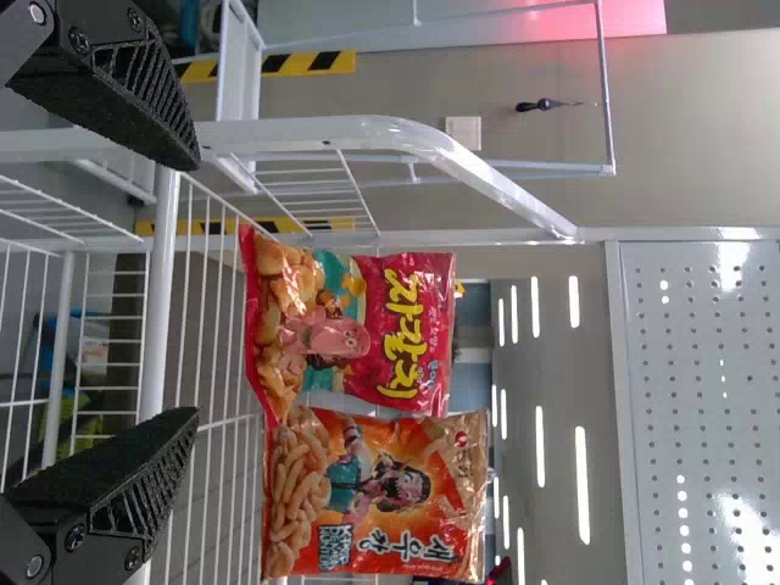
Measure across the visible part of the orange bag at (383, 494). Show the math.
Real size ≈ 20.2 cm
Edge pixels: (266, 491), (484, 497)
Apparent size = sqrt((484 - 266)^2 + (497 - 491)^2) = 218 px
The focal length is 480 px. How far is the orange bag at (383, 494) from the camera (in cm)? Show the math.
Distance from the camera = focal length * real size / apparent size = 480 * 20.2 / 218 = 44.5 cm
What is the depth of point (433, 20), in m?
1.654
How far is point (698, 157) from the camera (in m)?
1.505
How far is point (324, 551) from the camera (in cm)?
43.3
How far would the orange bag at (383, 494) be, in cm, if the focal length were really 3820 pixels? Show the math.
Distance from the camera = focal length * real size / apparent size = 3820 * 20.2 / 218 = 354.0 cm
